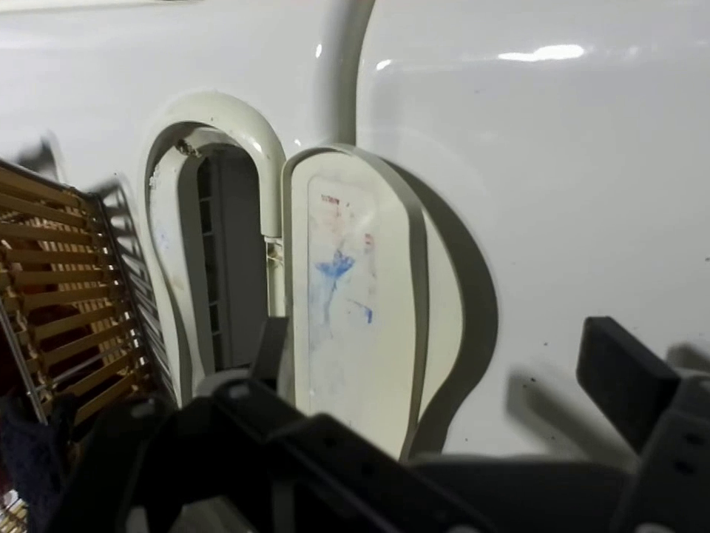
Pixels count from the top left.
**How far off is the surface at (529, 337) from whoever took this picture?**
About 23.3 centimetres from the camera.

**How far is the surface at (523, 215) from me, looking through this camera?**
22.0 centimetres.

**How far away from the viewer does the surface at (288, 253) sit?**
Roughly 29.5 centimetres.

**Of the two, the surface at (569, 271) and the surface at (636, 378), which one is farther back?**
The farther one is the surface at (569, 271).

**Which is nearer to the camera, would you say: the surface at (584, 343) or the surface at (484, 249)?**
the surface at (584, 343)

**So how far is the surface at (636, 378) from the surface at (288, 253)?**
19.6 centimetres or so.

**Give the 3D distance separating the surface at (529, 337) and the surface at (569, 271).**
approx 3.5 centimetres

